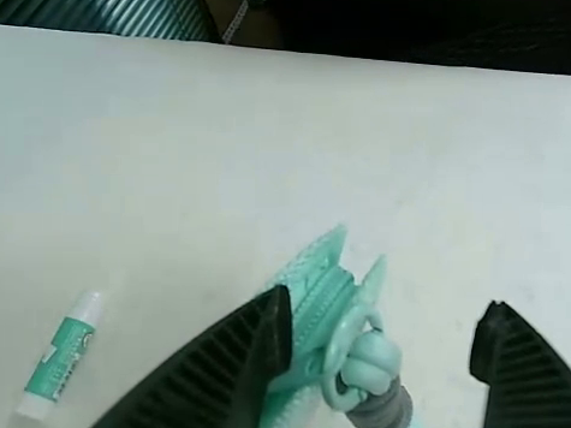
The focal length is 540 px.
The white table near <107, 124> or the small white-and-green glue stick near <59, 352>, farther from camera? The white table
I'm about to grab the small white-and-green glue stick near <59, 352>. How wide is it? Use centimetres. 1.8 centimetres
